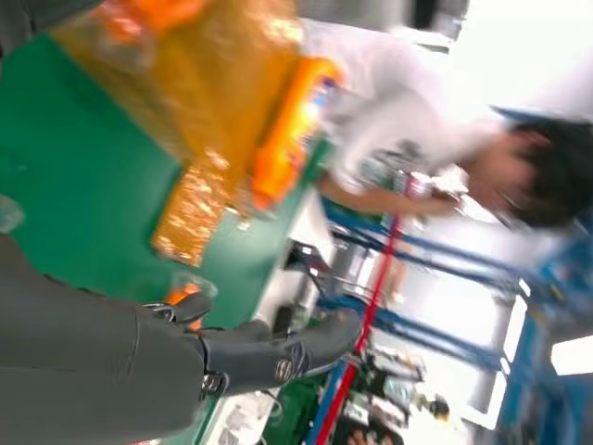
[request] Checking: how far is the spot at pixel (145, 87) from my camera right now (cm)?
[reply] The distance from the camera to the spot at pixel (145, 87) is 36.8 cm.
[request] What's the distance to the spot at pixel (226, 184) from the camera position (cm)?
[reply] The range from the camera to the spot at pixel (226, 184) is 56.8 cm.
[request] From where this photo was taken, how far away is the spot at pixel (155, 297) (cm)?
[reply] In camera coordinates, the spot at pixel (155, 297) has a depth of 48.5 cm.
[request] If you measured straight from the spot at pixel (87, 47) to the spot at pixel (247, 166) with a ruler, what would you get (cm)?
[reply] The 3D distance between the spot at pixel (87, 47) and the spot at pixel (247, 166) comes to 32.0 cm.
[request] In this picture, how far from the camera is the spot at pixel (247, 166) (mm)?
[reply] The distance from the camera to the spot at pixel (247, 166) is 605 mm.
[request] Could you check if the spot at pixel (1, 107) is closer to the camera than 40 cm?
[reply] Yep.
